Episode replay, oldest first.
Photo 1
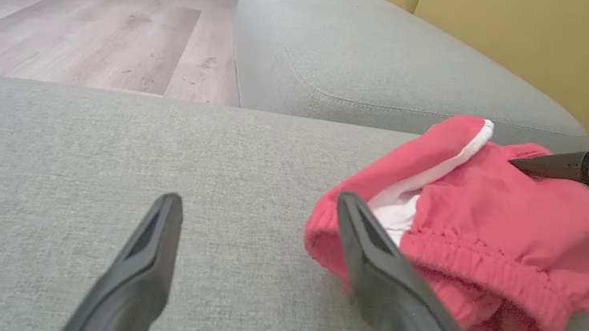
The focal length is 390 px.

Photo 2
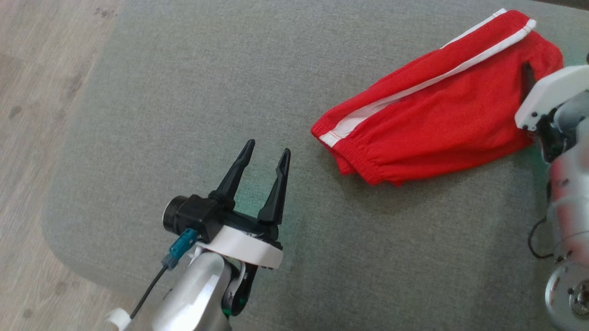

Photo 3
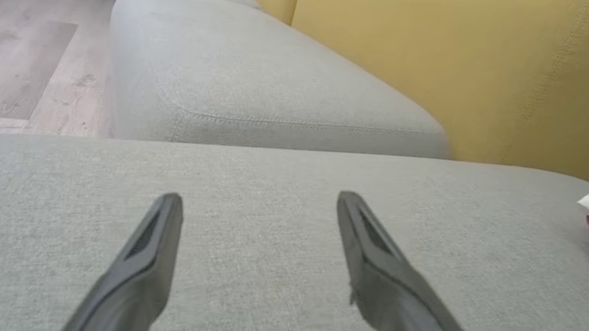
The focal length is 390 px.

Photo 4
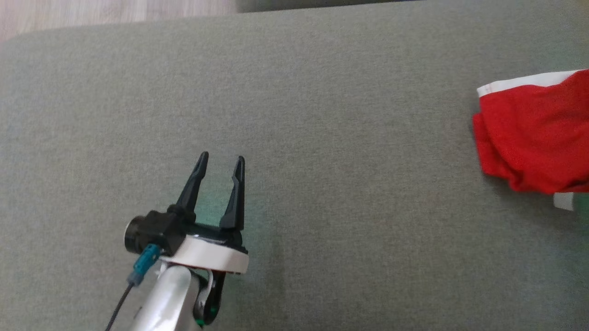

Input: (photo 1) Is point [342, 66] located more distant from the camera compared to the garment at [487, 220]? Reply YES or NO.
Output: YES
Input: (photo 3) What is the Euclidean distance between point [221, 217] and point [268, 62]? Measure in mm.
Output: 519 mm
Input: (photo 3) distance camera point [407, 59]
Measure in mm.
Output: 951 mm
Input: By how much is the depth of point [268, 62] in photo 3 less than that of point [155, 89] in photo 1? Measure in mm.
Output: 470 mm
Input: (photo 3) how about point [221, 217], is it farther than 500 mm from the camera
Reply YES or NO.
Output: NO
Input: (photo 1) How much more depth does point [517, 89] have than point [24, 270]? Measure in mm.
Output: 587 mm
